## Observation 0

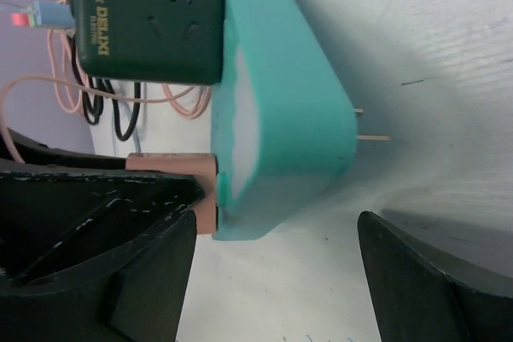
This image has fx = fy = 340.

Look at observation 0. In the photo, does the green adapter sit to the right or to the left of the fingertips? left
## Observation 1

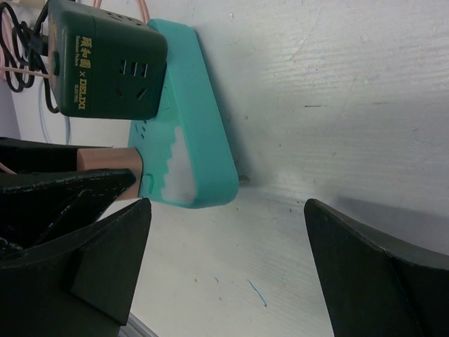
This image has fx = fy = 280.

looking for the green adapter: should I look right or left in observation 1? left
